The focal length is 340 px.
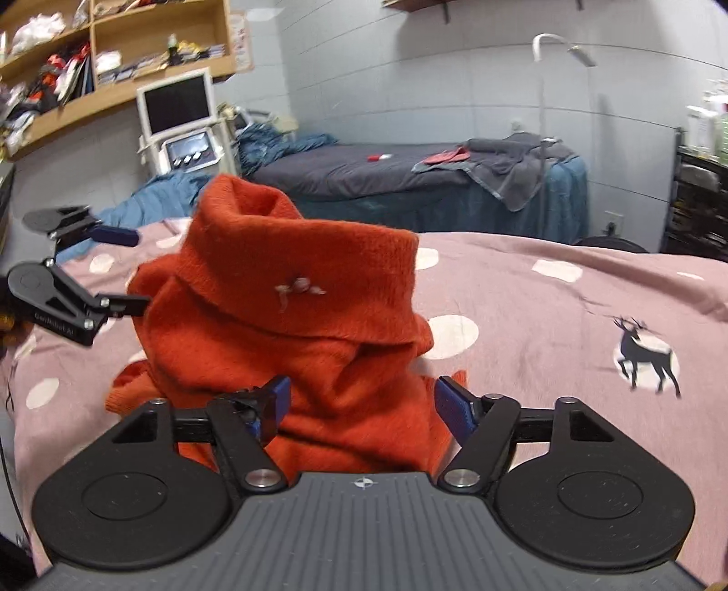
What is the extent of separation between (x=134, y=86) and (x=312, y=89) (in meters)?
1.455

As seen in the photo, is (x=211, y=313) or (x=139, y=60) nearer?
(x=211, y=313)

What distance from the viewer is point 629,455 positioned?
0.054m

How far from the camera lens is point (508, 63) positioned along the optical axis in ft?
3.713

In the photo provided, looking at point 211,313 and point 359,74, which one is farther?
point 359,74

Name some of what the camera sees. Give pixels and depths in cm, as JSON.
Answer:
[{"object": "grey bed", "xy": [410, 177], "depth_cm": 97.2}]

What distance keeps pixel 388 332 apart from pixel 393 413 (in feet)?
0.161

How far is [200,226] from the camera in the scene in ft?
0.658

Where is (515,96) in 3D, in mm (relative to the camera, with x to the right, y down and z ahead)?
(652, -945, 1205)

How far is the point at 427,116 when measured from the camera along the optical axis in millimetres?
1621

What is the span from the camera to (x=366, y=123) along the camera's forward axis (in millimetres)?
1972

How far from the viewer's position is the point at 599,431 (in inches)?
2.70

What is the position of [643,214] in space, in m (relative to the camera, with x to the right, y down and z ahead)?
(1.111, -0.376, 1.013)

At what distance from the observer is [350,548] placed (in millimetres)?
42

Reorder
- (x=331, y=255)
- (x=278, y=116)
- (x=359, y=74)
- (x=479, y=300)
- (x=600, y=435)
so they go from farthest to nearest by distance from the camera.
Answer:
(x=278, y=116)
(x=359, y=74)
(x=479, y=300)
(x=331, y=255)
(x=600, y=435)

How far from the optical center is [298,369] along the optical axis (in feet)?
0.592

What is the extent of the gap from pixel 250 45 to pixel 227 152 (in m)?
1.625

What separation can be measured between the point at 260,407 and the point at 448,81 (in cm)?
181.9
